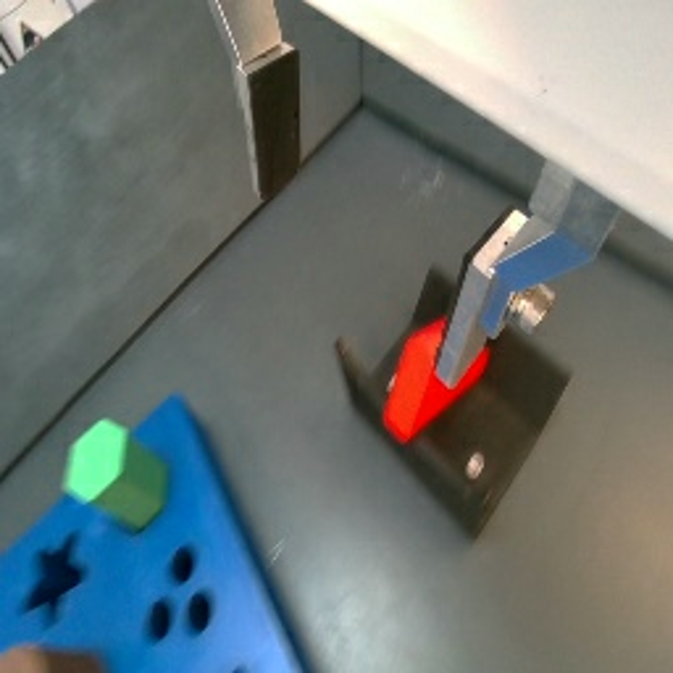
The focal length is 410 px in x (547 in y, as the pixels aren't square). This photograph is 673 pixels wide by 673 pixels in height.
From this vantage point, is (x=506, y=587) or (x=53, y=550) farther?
(x=53, y=550)

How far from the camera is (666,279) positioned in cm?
32.8

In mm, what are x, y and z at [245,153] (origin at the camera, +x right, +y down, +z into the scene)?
(-90, -151, 446)

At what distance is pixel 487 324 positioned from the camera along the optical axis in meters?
0.109

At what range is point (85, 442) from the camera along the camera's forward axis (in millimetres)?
259

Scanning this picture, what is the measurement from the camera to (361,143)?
1.559 ft

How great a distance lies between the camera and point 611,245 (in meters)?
0.346

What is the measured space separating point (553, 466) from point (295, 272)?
0.259 meters

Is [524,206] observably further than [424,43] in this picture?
Yes

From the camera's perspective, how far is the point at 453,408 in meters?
0.316

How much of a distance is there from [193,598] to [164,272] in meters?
0.256

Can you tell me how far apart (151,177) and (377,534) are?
13.21 inches

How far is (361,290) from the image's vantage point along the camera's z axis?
389 millimetres

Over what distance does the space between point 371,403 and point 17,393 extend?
1.107 feet

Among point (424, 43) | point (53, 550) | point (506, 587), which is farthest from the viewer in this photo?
point (53, 550)

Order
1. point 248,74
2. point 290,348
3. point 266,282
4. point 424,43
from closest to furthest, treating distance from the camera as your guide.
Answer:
point 424,43, point 248,74, point 290,348, point 266,282

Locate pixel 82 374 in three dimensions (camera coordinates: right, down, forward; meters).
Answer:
(-0.242, 0.026, 0.403)

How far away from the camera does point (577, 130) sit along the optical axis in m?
0.063

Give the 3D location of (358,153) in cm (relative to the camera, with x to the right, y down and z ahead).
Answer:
(3.4, -15.9, 46.8)

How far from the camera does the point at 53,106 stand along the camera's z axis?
38.2 centimetres

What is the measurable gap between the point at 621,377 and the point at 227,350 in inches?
12.92

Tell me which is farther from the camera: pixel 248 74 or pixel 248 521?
pixel 248 521

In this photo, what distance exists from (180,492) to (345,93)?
0.380m
